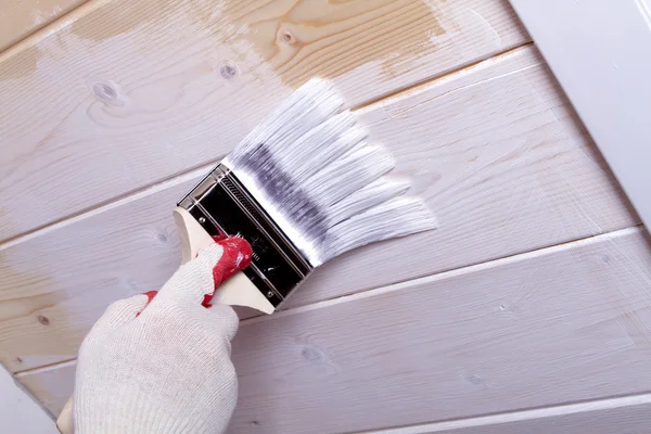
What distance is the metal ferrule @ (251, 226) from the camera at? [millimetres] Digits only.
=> 763
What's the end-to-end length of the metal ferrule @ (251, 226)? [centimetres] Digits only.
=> 9.8
